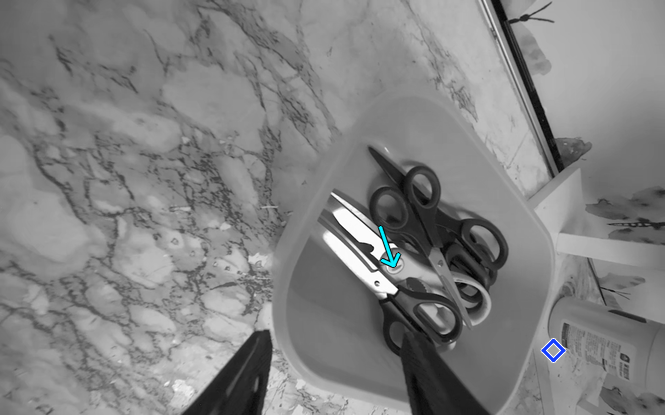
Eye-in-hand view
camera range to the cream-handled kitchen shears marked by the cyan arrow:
17 cm
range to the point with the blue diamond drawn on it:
34 cm
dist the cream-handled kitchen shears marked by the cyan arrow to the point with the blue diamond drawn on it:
35 cm
